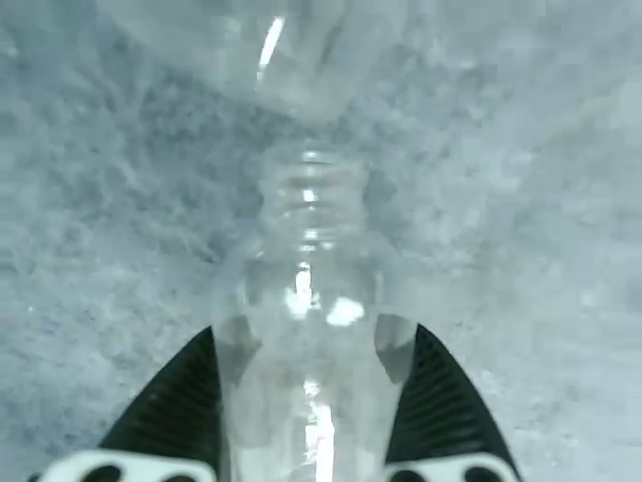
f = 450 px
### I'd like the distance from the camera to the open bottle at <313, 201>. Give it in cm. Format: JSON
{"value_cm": 9.9}

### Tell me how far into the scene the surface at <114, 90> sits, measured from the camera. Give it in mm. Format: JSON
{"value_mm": 100}

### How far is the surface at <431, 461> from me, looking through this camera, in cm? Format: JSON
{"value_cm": 8.2}

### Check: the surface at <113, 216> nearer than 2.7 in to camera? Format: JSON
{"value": false}

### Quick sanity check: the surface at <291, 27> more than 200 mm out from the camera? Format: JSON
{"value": false}

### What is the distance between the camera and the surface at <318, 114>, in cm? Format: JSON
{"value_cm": 9.9}

